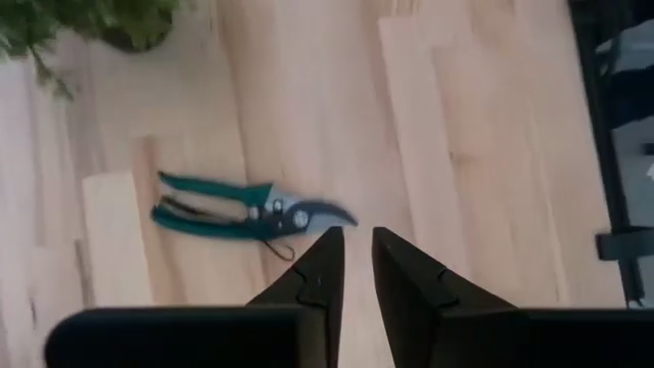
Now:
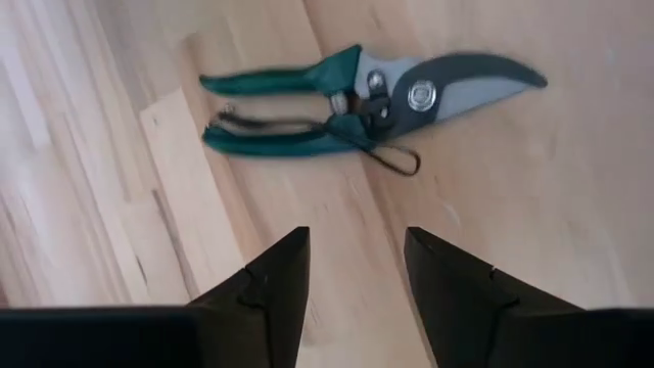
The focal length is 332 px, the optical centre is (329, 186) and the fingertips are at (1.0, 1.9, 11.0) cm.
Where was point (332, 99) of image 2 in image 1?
[250, 208]
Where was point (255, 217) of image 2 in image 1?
[174, 273]
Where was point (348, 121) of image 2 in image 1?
[258, 224]
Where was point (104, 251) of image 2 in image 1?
out of view
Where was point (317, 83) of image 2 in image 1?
[244, 198]
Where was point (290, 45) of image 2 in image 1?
[226, 165]
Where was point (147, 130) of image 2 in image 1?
[86, 192]
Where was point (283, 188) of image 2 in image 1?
[201, 256]
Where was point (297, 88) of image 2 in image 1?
[230, 197]
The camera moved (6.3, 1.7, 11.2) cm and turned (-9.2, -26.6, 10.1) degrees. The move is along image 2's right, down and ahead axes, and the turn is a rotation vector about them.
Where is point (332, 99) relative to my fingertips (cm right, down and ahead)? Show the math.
Same point in image 1: (250, 208)
Lens distortion: small
Without the rotation = (250, 208) rotated by (9.2, 26.6, -10.1) degrees = (407, 154)
Parallax in x = 407 - 332 = 75 px
Pixels from centre = 407 - 329 = 78 px
Depth = (focal length * move right - pixels from centre * move ahead) / parallax = (332 * 6.3 - 78 * 11.2) / 75 = (2091.6 - 873.6) / 75 = 1218 / 75 = 16.2 cm
Right of the camera = (x - centre x) * depth / focal length = (332 - 329) * 16.2 / 332 = 0.1 cm
Down from the camera = (y - centre y) * depth / focal length = (99 - 186) * 16.2 / 332 = -4.2 cm
From the fingertips = (right, down, depth) - fingertips = (0.1, -4.2, 16.2) - (1.0, 1.9, 11.0) = (-0.9, -6.1, 5.2) cm
If I closed now, would that point be between the fingertips? no
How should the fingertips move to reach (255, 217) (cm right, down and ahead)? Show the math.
Same point in image 1: (174, 273)
Lens distortion: small
Without the rotation = (174, 273) rotated by (9.2, 26.6, -10.1) degrees = (350, 222)
Parallax in x = 350 - 255 = 95 px
Pixels from centre = 350 - 329 = 21 px
Depth = (focal length * move right - pixels from centre * move ahead) / parallax = (332 * 6.3 - 21 * 11.2) / 95 = (2091.6 - 235.2) / 95 = 1856.4 / 95 = 19.5 cm
Right of the camera = (x - centre x) * depth / focal length = (255 - 329) * 19.5 / 332 = -4.3 cm
Down from the camera = (y - centre y) * depth / focal length = (217 - 186) * 19.5 / 332 = 1.8 cm
From the fingertips = (right, down, depth) - fingertips = (-4.3, 1.8, 19.5) - (1.0, 1.9, 11.0) = (-5.3, -0.1, 8.5) cm
If I closed now, would that point be between the fingertips? no
